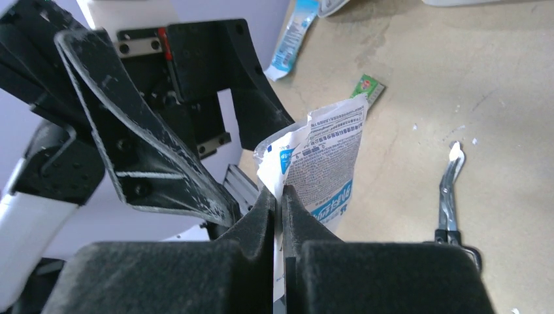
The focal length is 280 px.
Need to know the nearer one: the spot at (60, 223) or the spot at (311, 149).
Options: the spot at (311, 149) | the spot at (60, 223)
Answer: the spot at (311, 149)
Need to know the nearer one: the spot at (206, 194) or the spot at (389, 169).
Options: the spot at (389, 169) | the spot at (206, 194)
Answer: the spot at (206, 194)
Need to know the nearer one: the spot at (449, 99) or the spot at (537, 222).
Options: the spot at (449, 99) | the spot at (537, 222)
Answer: the spot at (537, 222)
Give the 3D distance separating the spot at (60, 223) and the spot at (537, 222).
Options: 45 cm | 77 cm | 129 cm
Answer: 45 cm
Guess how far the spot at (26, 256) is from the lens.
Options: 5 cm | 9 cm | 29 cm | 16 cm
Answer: 29 cm
